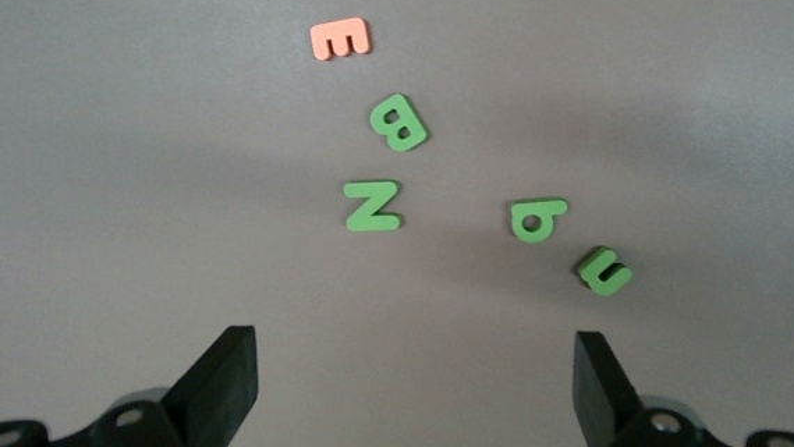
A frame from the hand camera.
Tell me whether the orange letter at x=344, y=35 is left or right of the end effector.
Left.

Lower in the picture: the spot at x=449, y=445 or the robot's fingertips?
The spot at x=449, y=445.

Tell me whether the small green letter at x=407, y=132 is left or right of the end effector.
Left.

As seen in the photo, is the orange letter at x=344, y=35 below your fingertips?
No.

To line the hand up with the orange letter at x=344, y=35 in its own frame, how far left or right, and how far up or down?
Left: 5.0 cm, up: 11.6 cm.

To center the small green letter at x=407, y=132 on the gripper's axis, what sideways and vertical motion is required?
Left: 1.5 cm, up: 6.0 cm.

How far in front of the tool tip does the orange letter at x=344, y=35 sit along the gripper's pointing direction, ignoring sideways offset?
15.6 cm.

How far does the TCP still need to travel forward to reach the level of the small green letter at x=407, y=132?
16.2 cm.

